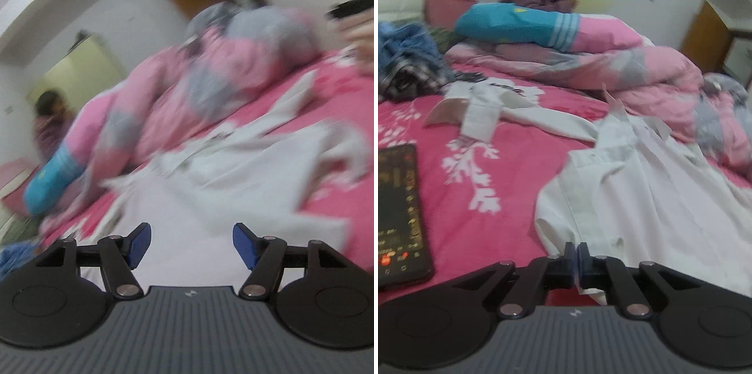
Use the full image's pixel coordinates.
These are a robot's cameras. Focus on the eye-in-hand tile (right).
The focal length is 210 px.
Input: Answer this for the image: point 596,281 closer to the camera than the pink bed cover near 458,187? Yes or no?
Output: yes
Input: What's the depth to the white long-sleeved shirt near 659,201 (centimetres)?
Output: 27 centimetres
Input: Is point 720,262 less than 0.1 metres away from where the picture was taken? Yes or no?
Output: no
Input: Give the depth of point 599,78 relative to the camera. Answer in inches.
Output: 26 inches
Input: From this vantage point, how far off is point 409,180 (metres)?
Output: 0.17 metres
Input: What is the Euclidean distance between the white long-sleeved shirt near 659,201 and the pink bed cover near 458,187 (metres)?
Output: 0.24 metres
